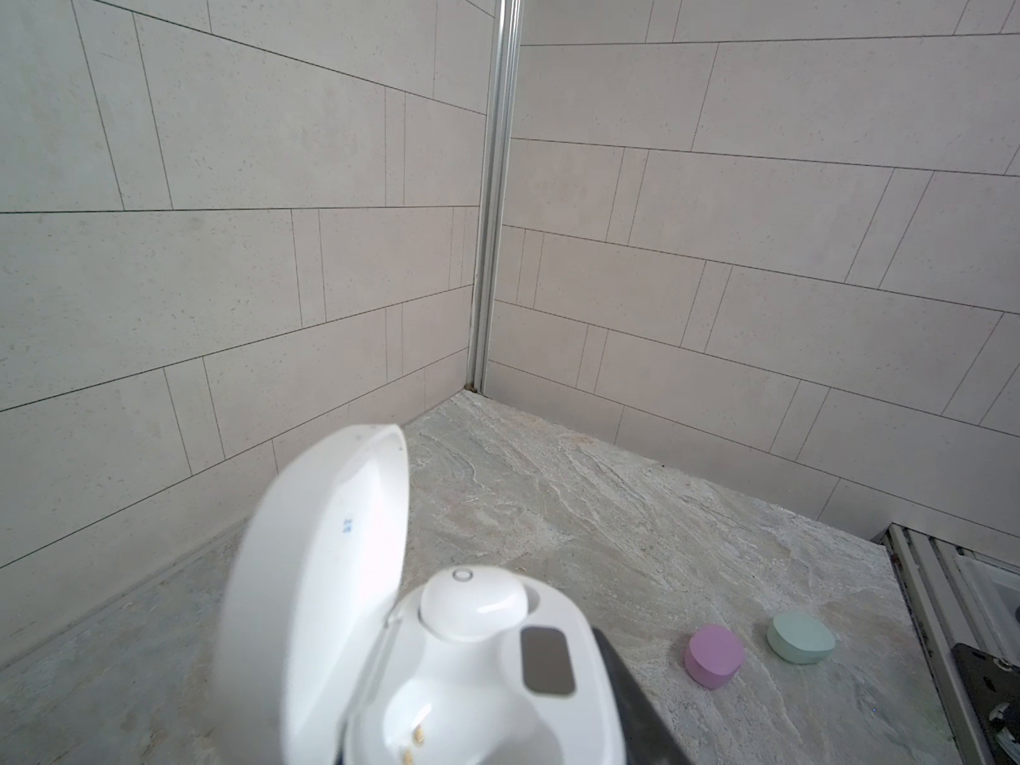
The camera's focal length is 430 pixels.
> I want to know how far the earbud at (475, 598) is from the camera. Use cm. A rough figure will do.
About 8 cm from the camera.
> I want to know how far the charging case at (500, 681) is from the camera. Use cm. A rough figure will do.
About 7 cm from the camera.
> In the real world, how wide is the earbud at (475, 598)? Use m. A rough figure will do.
Close to 0.02 m.
